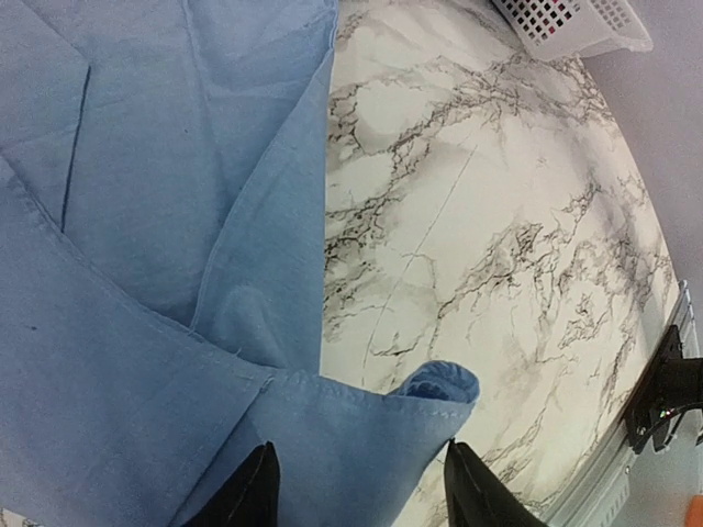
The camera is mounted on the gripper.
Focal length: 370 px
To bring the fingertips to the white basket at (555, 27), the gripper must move 197 mm to the right, 192 mm up and 297 mm forward.
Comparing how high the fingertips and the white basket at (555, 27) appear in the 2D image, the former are lower.
